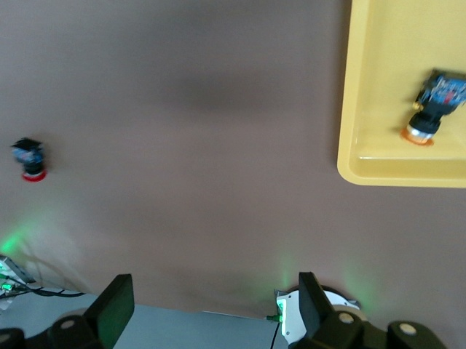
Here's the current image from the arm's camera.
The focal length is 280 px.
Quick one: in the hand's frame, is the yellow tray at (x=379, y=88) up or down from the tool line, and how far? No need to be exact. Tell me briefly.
Approximately 6 in up.
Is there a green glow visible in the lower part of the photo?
Yes, there is a green glow in the lower part of the photo.
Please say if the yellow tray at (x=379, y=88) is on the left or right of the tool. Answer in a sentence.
It's right for the yellow tray at (x=379, y=88).
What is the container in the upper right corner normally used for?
It is normally used for holding or carrying small items.
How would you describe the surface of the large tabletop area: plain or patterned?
It is plain, with no printed pattern and only soft shadows and tints of light.
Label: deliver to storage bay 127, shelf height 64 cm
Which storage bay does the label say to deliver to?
Bay 127
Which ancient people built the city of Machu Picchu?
The Inca
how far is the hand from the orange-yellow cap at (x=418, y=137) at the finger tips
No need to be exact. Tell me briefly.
Approximately 11 in.
